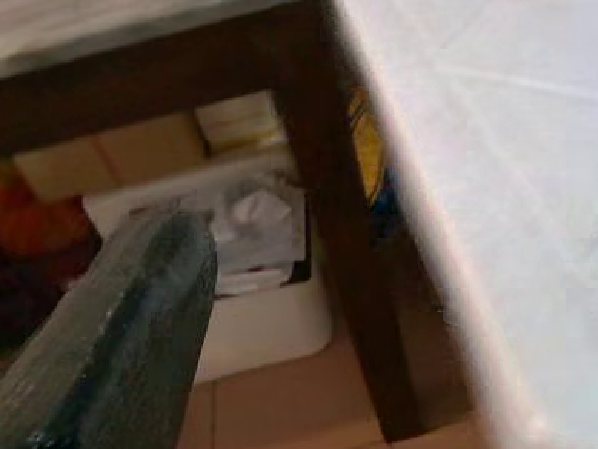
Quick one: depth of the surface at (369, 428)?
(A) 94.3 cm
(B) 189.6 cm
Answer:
(A) 94.3 cm
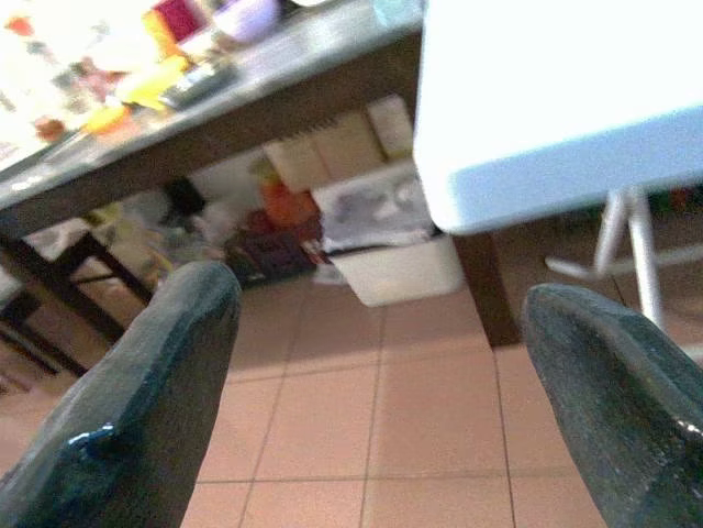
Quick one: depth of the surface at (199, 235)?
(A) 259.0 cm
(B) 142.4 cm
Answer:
(B) 142.4 cm
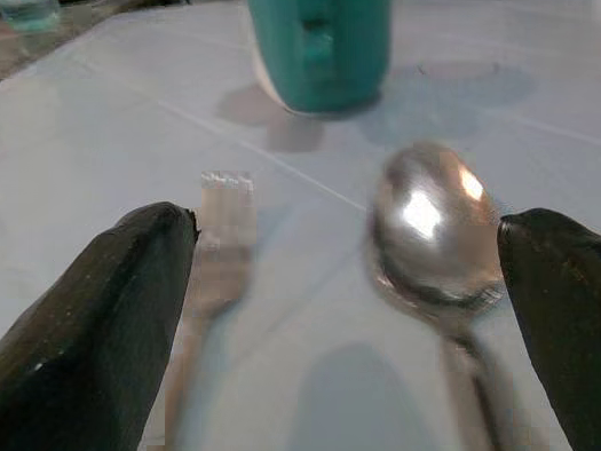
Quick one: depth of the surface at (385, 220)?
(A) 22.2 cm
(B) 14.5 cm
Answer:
(B) 14.5 cm
